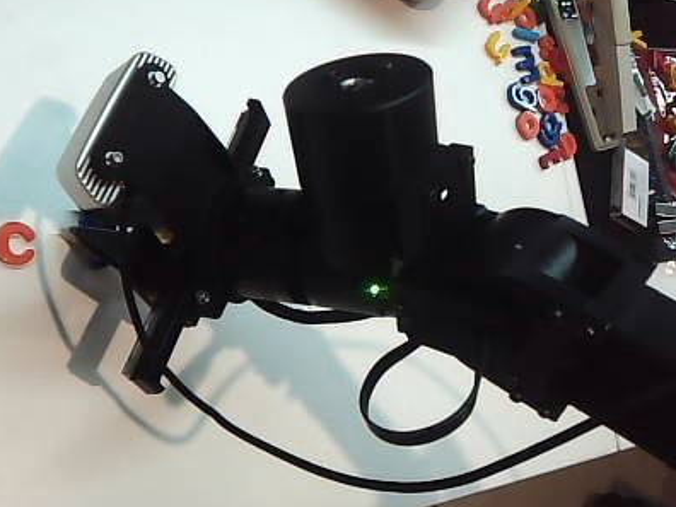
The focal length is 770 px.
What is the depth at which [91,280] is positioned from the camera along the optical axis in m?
0.441

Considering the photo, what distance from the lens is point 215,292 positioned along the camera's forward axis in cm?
38.7

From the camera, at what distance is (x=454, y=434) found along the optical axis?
58.6 cm

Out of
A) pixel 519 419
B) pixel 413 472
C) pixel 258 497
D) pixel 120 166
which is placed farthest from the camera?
pixel 519 419

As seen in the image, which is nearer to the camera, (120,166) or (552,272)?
(552,272)

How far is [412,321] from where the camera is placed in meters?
0.330

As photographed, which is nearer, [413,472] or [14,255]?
[14,255]

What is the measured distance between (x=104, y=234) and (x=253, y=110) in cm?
10.7

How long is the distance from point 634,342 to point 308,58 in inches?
14.12

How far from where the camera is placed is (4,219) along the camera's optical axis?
0.419 meters

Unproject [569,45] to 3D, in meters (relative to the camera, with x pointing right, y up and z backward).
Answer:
(0.214, 0.194, -0.750)

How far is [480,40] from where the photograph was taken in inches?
27.40

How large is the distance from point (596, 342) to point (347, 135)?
120 mm

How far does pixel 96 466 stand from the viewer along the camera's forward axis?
421 mm

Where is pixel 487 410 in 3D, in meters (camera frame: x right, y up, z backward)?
(0.116, -0.123, -0.611)

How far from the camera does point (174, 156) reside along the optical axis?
351mm

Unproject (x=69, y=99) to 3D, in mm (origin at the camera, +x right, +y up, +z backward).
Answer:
(-160, 92, -456)

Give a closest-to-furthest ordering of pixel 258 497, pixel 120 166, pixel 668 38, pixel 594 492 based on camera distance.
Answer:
pixel 120 166, pixel 258 497, pixel 668 38, pixel 594 492

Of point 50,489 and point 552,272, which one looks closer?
point 552,272

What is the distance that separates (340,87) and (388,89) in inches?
0.81

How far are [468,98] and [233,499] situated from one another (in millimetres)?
389

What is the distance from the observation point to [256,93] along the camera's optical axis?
540 mm

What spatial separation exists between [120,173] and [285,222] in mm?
79
